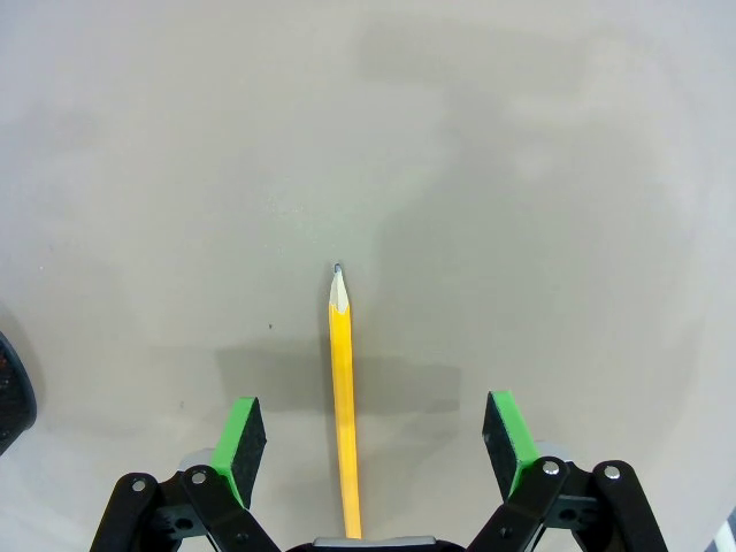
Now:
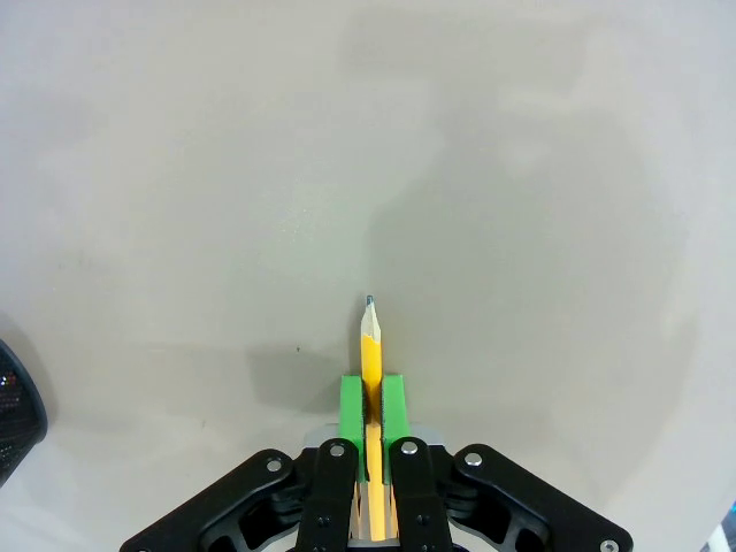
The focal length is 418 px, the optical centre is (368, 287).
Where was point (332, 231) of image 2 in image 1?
[297, 203]
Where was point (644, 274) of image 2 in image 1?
[625, 243]
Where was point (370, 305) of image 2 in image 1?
[338, 273]
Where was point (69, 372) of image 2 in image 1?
[56, 354]
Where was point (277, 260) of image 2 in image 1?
[245, 234]
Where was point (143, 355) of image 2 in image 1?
[123, 334]
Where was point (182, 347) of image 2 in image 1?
[158, 325]
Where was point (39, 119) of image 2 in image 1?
[30, 109]
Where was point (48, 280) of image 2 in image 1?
[37, 262]
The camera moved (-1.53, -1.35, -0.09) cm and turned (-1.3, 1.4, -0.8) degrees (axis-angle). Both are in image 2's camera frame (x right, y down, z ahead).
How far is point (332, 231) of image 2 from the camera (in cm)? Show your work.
In image 1: (297, 203)
Lens distortion: small
Without the rotation = (297, 203) rotated by (1.3, -1.4, 0.8) degrees = (287, 192)
Parallax in x = 287 - 332 = -45 px
Pixels from centre = 287 - 368 = -81 px
Depth = (focal length × move right - pixels from centre × move ahead) / parallax = (418 × (-1.53) - (-81) × (-0.09)) / (-45) = (-639.54 - 7.29) / (-45) = -646.83 / (-45) = 14.4 cm
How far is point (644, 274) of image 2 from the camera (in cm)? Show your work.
In image 1: (625, 243)
Lens distortion: too large to triangulate
Estimated depth ≈ 14.4 cm
